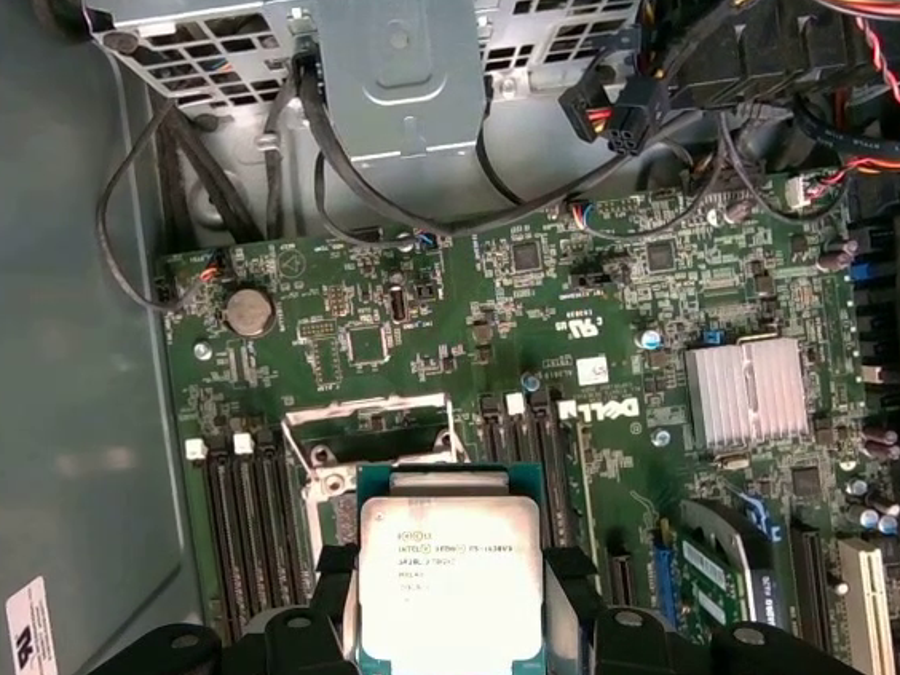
1. What's the minimum gripper opening that fits around the finned heatsink located at <749, 401>? Report lengths in inches.
1.9
2. depth from camera for the finned heatsink located at <749, 401>
Report lengths in inches.
10.4
3. The motherboard — depth? Report lengths in inches.
10.8
4. What is the true 3D distance from the finned heatsink located at <749, 401> to the motherboard located at <677, 374>? Report lengths in inches.
1.2
